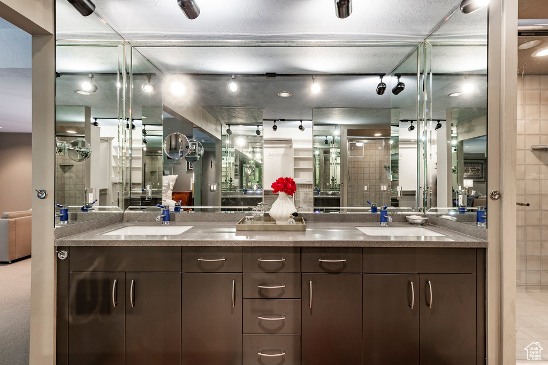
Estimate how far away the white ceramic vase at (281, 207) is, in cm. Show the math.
Edges: (287, 194), (270, 216)
Physical span: about 21.6 cm
Span in the image = sqrt((287 - 270)^2 + (216 - 194)^2) = 28 px
Focal length: about 260 px
Distance = focal length * physical span / span in the image = 260 * 21.6 / 28 = 200.6 cm
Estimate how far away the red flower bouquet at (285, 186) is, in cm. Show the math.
Edges: (271, 186), (296, 186)
Physical span: about 20.1 cm
Span in the image = 296 - 271 = 25 px
Distance = focal length * physical span / span in the image = 260 * 20.1 / 25 = 209.0 cm
